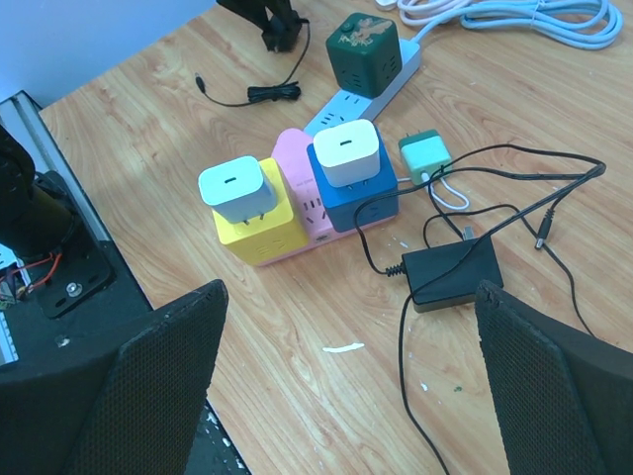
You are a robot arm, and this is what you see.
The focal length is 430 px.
With the origin at the black power adapter near (450, 292) and x increasing to the left in the image, is the white power strip's x coordinate positive or negative? -> positive
If the robot exchanged the positions of the white power strip and the black power adapter near (450, 292), would the black power adapter near (450, 292) appear on the left or right of the white power strip? -> left
If you rotated this photo by 180 degrees, would the white power strip be the lower of the two, compared with the black power adapter near (450, 292)? -> yes
